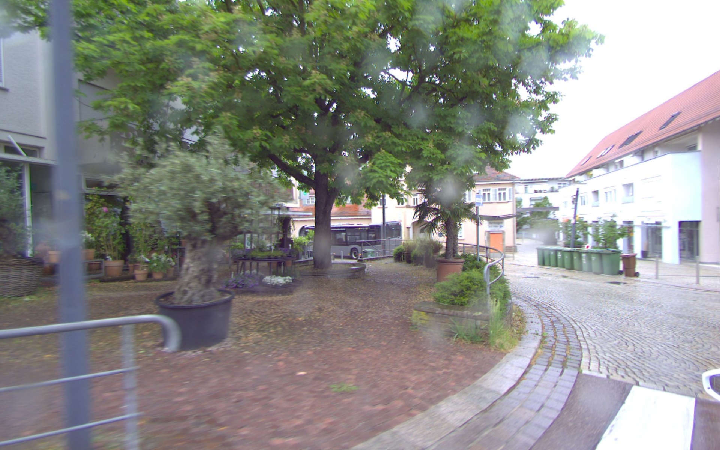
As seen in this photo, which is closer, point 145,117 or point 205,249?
point 205,249

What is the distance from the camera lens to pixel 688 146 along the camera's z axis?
97.1 feet

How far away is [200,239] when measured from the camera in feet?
14.9

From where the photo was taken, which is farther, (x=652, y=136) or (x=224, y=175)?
(x=652, y=136)

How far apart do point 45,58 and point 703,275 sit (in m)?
20.1

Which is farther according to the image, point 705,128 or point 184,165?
point 705,128

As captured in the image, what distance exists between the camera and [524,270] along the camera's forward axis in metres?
18.5

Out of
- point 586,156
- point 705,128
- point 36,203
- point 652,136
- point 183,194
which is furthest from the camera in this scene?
point 586,156

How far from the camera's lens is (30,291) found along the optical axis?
6.02m

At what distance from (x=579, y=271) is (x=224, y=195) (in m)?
17.1

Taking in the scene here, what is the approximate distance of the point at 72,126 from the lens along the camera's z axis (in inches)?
87.6

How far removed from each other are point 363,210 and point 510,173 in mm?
17039

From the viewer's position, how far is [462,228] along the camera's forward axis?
39.3 m

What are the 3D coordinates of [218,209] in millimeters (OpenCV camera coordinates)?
(-1844, -225, 4701)

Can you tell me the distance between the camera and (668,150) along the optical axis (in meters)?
25.6

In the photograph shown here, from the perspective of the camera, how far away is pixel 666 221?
2570cm

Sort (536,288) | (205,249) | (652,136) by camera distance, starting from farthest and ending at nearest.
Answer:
(652,136) > (536,288) > (205,249)

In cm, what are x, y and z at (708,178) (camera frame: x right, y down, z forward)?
(2337, -321, 2494)

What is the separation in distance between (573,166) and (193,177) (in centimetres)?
5862

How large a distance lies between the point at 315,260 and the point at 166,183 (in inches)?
274

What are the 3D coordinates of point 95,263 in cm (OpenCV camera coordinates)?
(-707, 90, 974)

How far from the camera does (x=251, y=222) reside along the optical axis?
4.60 metres

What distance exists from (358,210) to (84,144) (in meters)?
35.7
